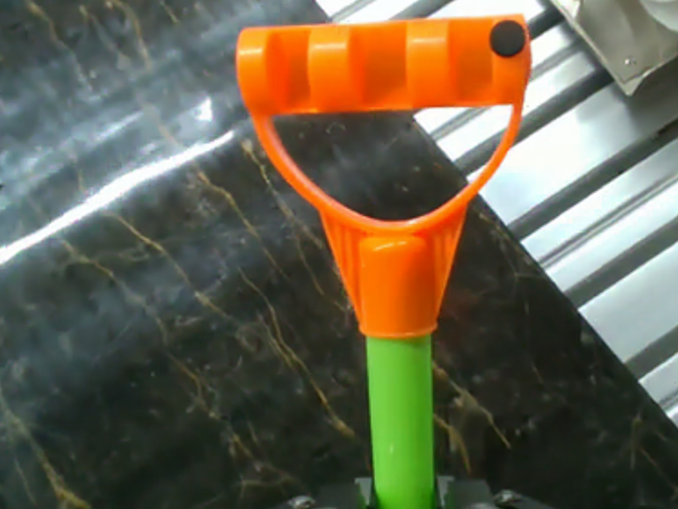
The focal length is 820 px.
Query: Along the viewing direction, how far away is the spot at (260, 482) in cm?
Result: approx. 34.8cm
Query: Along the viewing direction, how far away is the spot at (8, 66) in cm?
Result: approx. 41.5cm
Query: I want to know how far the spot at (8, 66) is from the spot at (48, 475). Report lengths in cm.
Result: approx. 19.5cm
